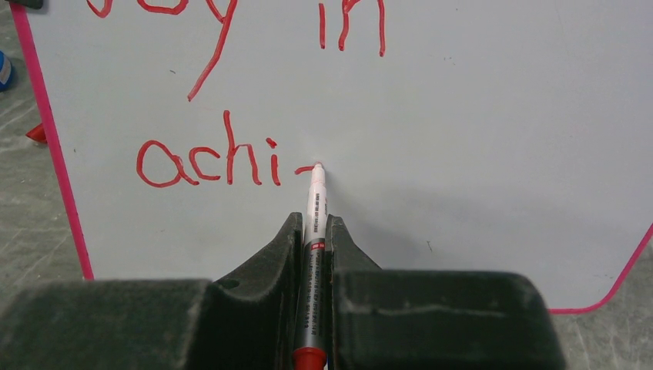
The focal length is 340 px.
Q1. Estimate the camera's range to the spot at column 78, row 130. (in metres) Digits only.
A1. 0.176

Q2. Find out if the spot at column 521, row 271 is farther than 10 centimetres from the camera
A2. Yes.

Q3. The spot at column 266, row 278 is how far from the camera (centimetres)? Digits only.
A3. 8.3

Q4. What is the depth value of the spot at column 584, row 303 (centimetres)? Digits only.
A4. 29.2

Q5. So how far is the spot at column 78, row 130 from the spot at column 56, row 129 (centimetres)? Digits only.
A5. 1.1

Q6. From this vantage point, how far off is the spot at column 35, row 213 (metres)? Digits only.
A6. 0.271

